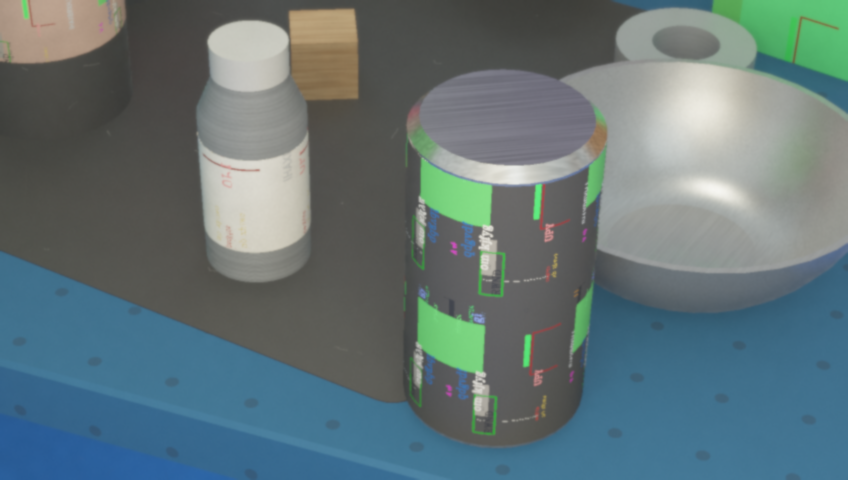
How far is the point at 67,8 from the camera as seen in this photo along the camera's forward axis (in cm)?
72.8

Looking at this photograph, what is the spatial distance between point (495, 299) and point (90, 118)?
0.28 meters

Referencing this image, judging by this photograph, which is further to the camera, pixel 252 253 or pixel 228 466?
pixel 252 253

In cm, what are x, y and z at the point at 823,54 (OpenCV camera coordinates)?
(19.0, -8.8, 81.2)

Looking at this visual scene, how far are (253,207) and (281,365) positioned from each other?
63 mm

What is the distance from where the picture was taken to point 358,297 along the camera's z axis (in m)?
0.68

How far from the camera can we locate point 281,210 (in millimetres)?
666

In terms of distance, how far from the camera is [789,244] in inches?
27.38

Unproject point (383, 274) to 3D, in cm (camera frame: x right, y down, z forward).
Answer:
(-1.6, 1.4, 68.8)

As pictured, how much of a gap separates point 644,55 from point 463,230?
0.27m

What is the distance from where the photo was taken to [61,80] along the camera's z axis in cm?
74.6

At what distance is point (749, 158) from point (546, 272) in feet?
0.65

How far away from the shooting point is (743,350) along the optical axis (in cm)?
65.5

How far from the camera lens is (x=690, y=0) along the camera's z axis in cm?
87.4

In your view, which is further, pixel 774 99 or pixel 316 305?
pixel 774 99

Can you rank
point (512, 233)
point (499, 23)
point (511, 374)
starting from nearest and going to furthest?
point (512, 233)
point (511, 374)
point (499, 23)

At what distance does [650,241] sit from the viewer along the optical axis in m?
0.70
